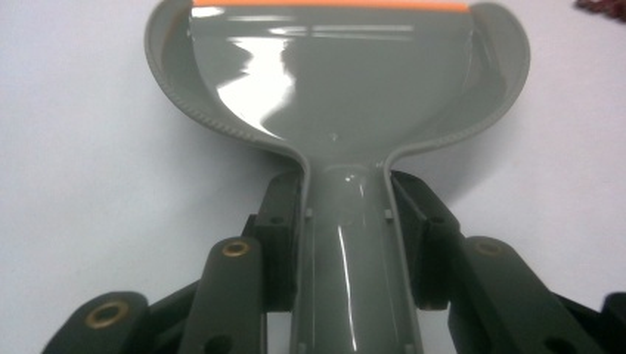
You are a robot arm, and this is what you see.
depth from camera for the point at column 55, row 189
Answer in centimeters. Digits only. 15.2
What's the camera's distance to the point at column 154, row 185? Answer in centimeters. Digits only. 15.4
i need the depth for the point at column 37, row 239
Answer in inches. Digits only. 5.5
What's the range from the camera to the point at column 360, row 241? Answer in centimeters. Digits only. 9.3
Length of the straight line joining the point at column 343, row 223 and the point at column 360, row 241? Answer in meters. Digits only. 0.008
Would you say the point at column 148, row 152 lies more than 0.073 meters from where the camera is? Yes.
